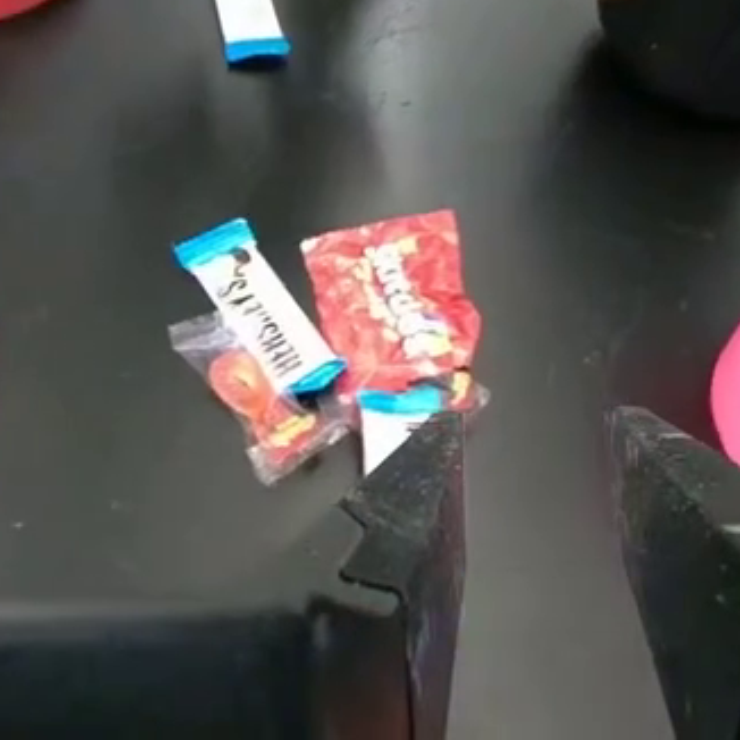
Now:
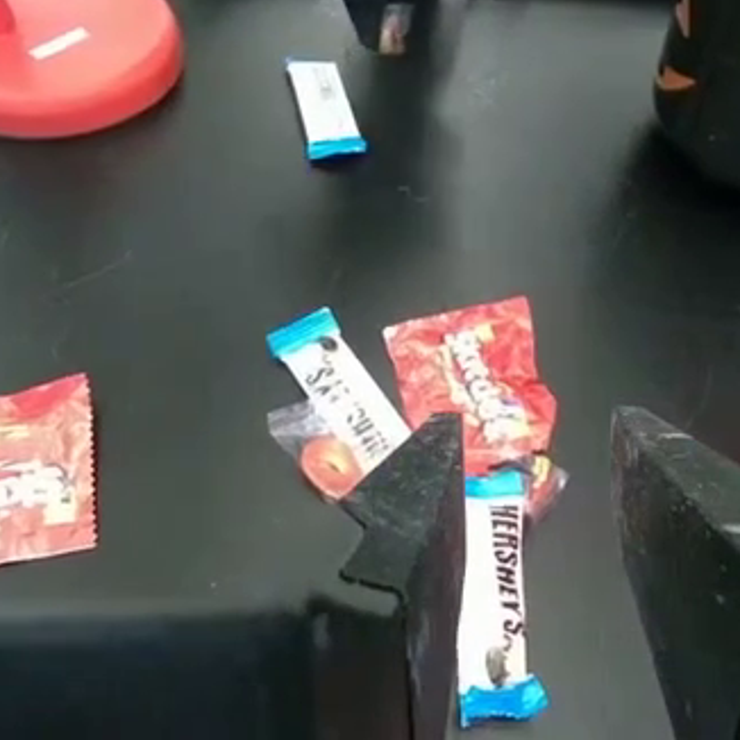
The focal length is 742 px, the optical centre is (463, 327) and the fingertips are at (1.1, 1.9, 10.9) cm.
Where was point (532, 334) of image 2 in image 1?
[458, 249]
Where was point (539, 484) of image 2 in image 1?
[458, 401]
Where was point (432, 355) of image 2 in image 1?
[352, 268]
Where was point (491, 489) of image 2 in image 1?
[408, 405]
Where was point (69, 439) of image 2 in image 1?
out of view
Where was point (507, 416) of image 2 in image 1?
[428, 332]
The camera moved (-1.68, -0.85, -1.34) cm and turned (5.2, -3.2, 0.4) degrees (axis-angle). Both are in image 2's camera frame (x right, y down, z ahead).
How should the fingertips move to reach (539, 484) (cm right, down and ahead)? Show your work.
Match in image 1: (458, 401)
Lens distortion: small
Corrected for the turn = (458, 401) rotated by (-5.2, 3.2, -0.4) degrees = (500, 470)
Disparity in x = 500 - 539 = -39 px
Pixels from centre = 500 - 463 = 37 px
Depth = (focal length * move right - pixels from centre * move ahead) / disparity = (742 * (-1.68) - 37 * (-1.34)) / (-39) = (-1246.56 - (-49.58)) / (-39) = -1196.98 / (-39) = 30.7 cm
Right of the camera = (x - centre x) * depth / focal length = (539 - 463) * 30.7 / 742 = 3.1 cm
Down from the camera = (y - centre y) * depth / focal length = (484 - 327) * 30.7 / 742 = 6.5 cm
From the fingertips = (right, down, depth) - fingertips = (3.1, 6.5, 30.7) - (1.1, 1.9, 10.9) = (2.0, 4.6, 19.8) cm
If I closed now, would that point be between the fingertips? no
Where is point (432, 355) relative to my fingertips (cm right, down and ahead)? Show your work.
Match in image 1: (352, 268)
Lens distortion: small
Corrected for the turn = (352, 268) rotated by (-5.2, 3.2, -0.4) degrees = (394, 336)
Disparity in x = 394 - 432 = -38 px
Pixels from centre = 394 - 463 = -69 px
Depth = (focal length * move right - pixels from centre * move ahead) / disparity = (742 * (-1.68) - (-69) * (-1.34)) / (-38) = (-1246.56 - 92.46) / (-38) = -1339.02 / (-38) = 35.2 cm
Right of the camera = (x - centre x) * depth / focal length = (432 - 463) * 35.2 / 742 = -1.5 cm
Down from the camera = (y - centre y) * depth / focal length = (355 - 327) * 35.2 / 742 = 1.3 cm
From the fingertips = (right, down, depth) - fingertips = (-1.5, 1.3, 35.2) - (1.1, 1.9, 10.9) = (-2.6, -0.6, 24.3) cm
If I closed now, would that point be between the fingertips? no
